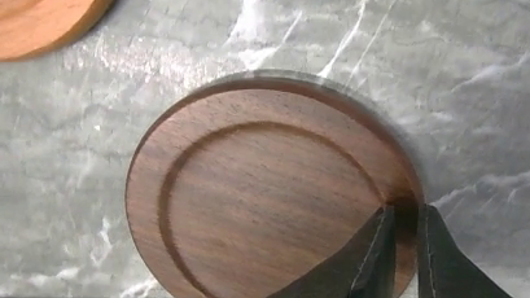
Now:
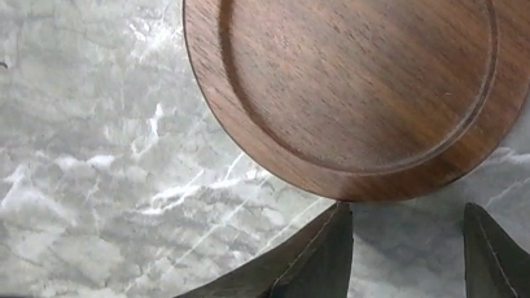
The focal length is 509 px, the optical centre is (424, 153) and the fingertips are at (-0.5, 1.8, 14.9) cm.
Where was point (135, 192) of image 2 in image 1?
[105, 293]
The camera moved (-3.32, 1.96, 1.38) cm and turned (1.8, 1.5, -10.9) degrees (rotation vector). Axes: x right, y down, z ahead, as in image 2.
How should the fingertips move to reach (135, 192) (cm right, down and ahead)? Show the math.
Match in image 1: (105, 293)
Lens distortion: small
With the camera's turn undone = (105, 293) rotated by (-1.8, -1.5, 10.9) degrees = (61, 247)
Disparity in x = 61 - 135 = -74 px
Pixels from centre = 61 - 424 = -363 px
Depth = (focal length * move right - pixels from centre * move ahead) / disparity = (509 * (-3.32) - (-363) * 1.38) / (-74) = (-1689.88 - (-500.94)) / (-74) = -1188.94 / (-74) = 16.1 cm
Right of the camera: about -9.3 cm
Down from the camera: about 1.2 cm
Offset = (right, down, depth) - fingertips = (-9.3, 1.2, 16.1) - (-0.5, 1.8, 14.9) = (-8.8, -0.6, 1.2) cm
Would the fingertips close on that exact spot? no
